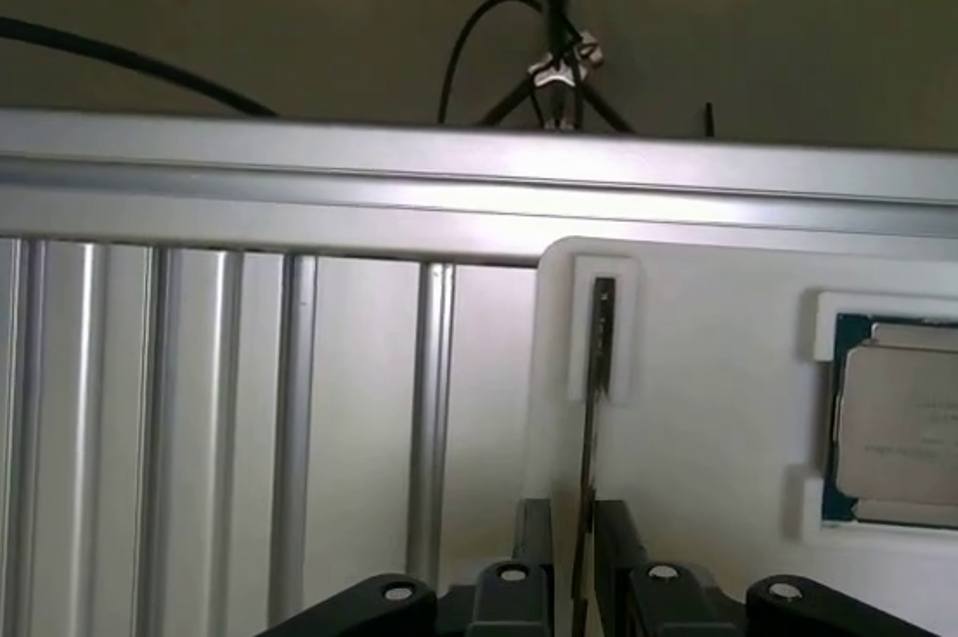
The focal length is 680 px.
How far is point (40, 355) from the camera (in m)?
0.198
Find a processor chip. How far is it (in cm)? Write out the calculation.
Pixel: (924, 440)
Edge pixels: (915, 525), (931, 321)
Span in pixels = sqrt((931 - 915)^2 + (525 - 321)^2) = 205 px
Real span: about 5.1 cm
Depth = focal length * real span / span in pixels = 680 * 5.1 / 205 = 16.9 cm
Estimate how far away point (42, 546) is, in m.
0.197
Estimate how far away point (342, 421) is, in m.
0.195
